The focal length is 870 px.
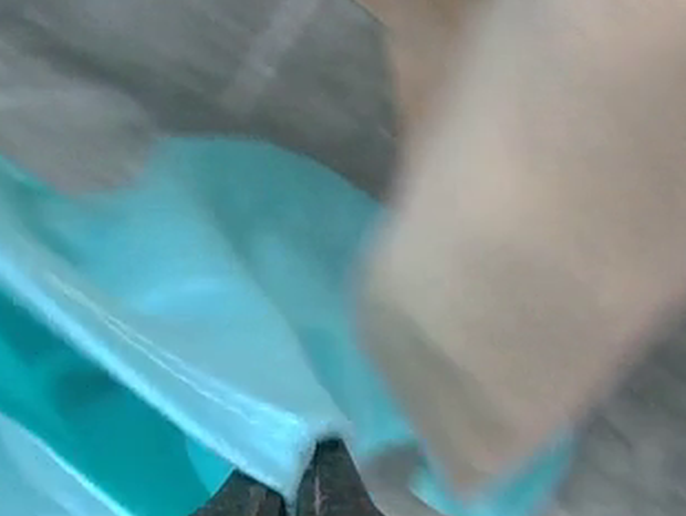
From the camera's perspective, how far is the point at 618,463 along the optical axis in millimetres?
398

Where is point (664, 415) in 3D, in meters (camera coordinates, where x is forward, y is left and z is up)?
(0.404, -0.151, -0.074)

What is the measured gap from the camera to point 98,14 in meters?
0.423

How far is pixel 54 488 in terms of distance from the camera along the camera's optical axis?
1.124 ft

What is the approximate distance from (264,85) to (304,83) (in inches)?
0.74

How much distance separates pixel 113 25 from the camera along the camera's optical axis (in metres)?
0.422

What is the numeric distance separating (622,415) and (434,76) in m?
0.181

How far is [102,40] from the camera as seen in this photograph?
0.420 m

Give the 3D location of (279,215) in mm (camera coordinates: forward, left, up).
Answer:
(386, 28, 18)

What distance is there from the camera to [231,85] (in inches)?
16.56

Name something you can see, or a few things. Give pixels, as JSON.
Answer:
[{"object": "cloth", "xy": [58, 328]}]

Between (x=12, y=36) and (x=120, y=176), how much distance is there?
0.085 meters

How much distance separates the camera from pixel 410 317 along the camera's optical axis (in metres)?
0.196

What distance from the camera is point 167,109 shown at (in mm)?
416
